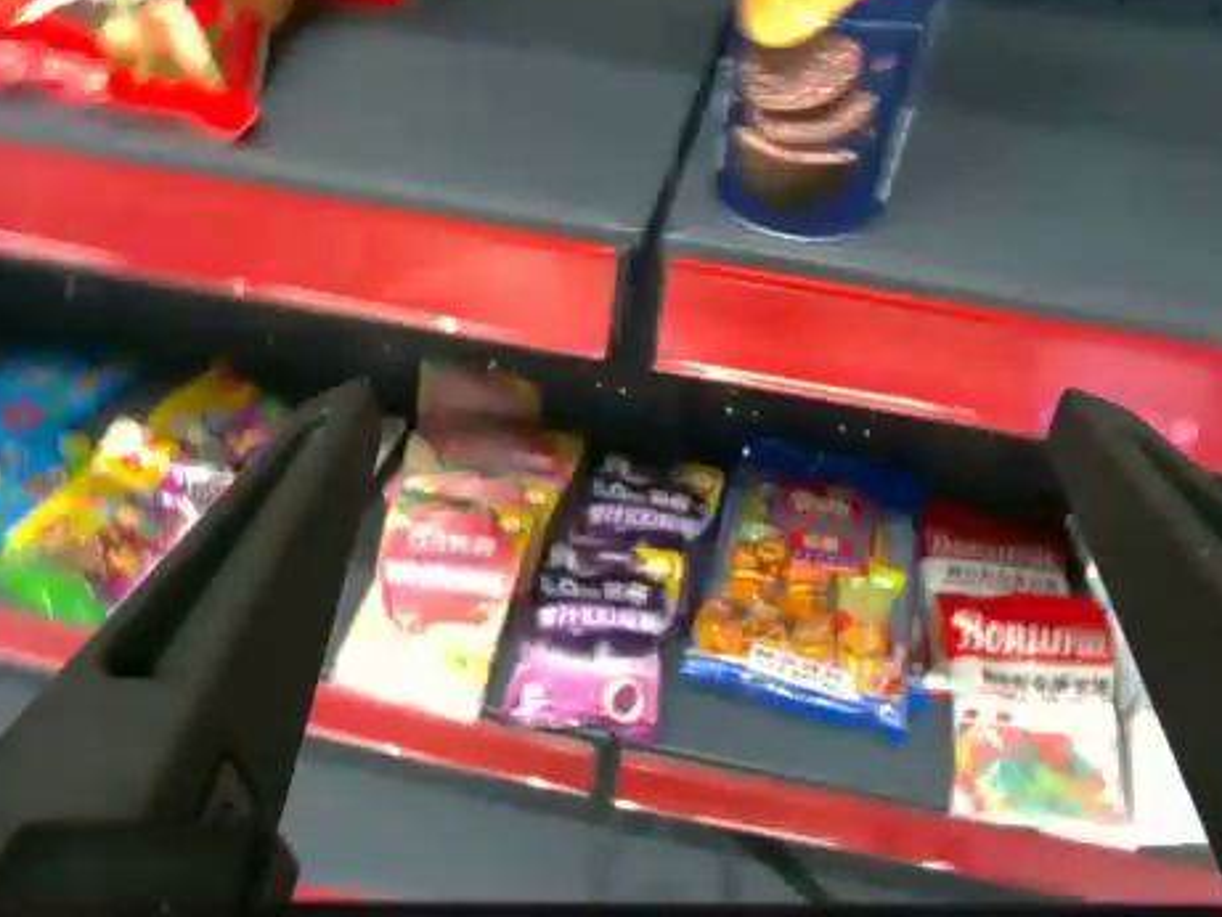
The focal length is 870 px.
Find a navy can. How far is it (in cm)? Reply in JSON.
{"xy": [836, 19], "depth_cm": 25.4}
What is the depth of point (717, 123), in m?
0.366
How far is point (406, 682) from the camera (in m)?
0.613
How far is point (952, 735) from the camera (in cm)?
61.2
